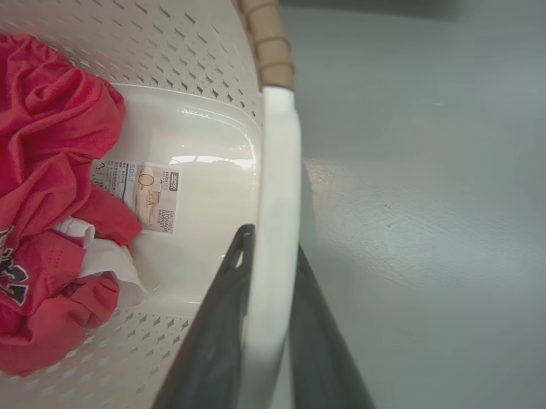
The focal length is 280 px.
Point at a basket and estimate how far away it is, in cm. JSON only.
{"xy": [189, 54], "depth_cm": 16.1}
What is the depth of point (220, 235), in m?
0.233
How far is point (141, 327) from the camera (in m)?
0.226
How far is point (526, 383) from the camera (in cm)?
19.7
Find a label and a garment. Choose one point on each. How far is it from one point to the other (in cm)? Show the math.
Label: at (141, 182), depth ≈ 23.5 cm
Garment: at (7, 144), depth ≈ 16.3 cm
Offset in the image plane ≈ 5.1 cm
Depth offset = 23.5 - 16.3 = 7.2 cm
Distance = sqrt(offset in the image plane^2 + depth offset^2) = sqrt(5.1^2 + 7.2^2) = 8.8 cm
